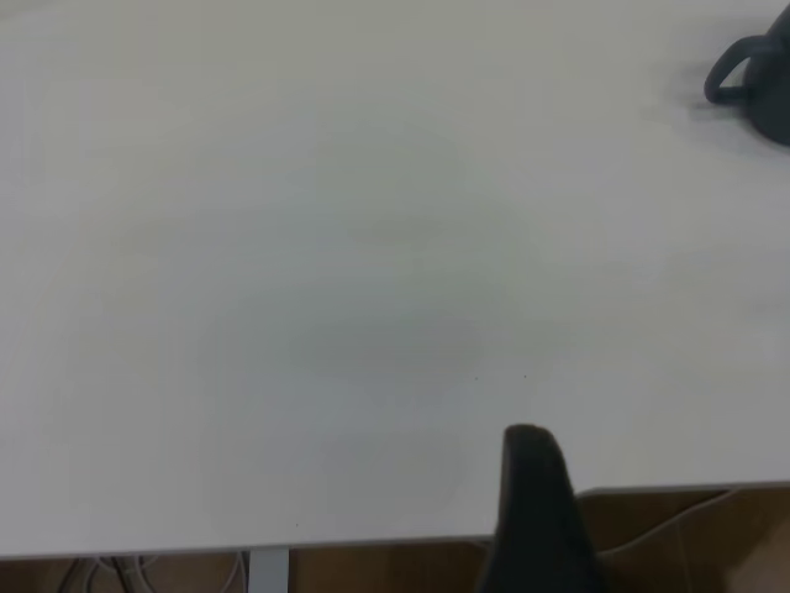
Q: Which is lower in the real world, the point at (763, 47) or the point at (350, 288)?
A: the point at (350, 288)
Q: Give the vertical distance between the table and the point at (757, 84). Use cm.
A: 3.6cm
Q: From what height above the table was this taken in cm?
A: 45.6cm
